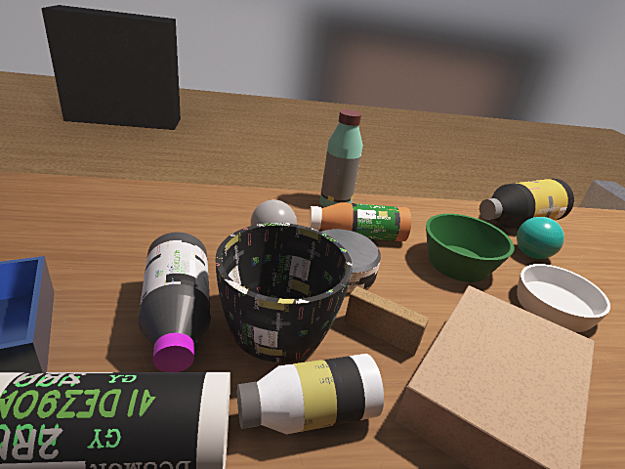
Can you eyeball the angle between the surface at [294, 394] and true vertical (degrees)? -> 60
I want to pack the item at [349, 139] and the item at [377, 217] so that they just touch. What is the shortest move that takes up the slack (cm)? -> 4.3
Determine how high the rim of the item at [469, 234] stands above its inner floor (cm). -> 3.9
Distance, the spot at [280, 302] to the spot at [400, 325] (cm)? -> 13.2
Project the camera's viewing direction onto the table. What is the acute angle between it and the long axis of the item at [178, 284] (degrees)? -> 18
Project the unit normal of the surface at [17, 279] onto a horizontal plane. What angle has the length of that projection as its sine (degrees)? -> 90
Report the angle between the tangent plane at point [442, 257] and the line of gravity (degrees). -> 20
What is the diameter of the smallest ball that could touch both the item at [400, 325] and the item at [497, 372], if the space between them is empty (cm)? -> 1.4
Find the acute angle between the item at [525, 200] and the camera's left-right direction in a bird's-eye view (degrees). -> 25
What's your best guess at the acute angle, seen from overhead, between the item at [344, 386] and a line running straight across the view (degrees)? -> 16
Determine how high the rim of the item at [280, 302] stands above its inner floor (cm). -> 7.7
